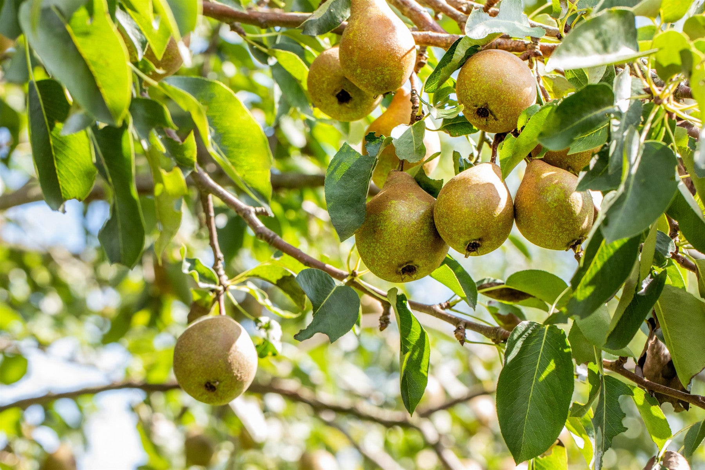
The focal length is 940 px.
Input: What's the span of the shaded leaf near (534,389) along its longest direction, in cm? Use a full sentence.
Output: Measured along its longest side, the shaded leaf near (534,389) is about 9 cm.
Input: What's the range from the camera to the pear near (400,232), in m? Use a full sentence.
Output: In this image, the depth of the pear near (400,232) is roughly 0.59 m.
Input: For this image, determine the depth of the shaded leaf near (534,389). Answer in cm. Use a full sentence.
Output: The camera is separated from the shaded leaf near (534,389) by 60 cm.
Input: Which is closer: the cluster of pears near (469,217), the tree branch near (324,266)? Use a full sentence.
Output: Of the cluster of pears near (469,217) and the tree branch near (324,266), the lower depth value goes to the cluster of pears.
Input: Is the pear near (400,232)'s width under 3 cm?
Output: no
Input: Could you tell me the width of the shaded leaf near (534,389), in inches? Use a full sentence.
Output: The breadth of the shaded leaf near (534,389) is about 2 in.
